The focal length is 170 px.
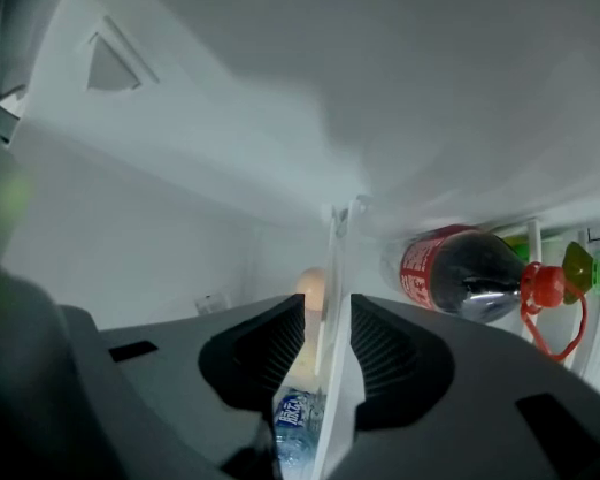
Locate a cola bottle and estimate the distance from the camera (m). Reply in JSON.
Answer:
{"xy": [462, 271], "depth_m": 0.121}

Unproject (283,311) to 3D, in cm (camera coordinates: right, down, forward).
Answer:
(-0.8, 3.4, 8.3)

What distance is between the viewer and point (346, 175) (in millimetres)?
92

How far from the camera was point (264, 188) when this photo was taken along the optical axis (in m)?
0.131

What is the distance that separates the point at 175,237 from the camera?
200mm

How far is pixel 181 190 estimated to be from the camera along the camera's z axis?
16.7 centimetres

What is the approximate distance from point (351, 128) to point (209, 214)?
0.839 ft

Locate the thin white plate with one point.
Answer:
[341, 305]

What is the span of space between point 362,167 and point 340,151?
18 millimetres

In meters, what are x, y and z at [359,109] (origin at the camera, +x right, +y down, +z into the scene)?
(0.019, -0.043, 0.045)

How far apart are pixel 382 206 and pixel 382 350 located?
0.359 feet

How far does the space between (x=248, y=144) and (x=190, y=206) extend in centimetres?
18.3

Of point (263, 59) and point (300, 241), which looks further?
point (300, 241)

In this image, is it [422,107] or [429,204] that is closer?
[422,107]

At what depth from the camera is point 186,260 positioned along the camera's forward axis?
0.225 meters

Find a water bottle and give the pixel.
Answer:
(295, 432)

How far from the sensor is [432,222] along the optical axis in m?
0.157

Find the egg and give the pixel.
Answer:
[314, 291]

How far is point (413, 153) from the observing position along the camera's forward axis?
0.200ft

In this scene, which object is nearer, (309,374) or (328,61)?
(328,61)

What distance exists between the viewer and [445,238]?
0.504 ft
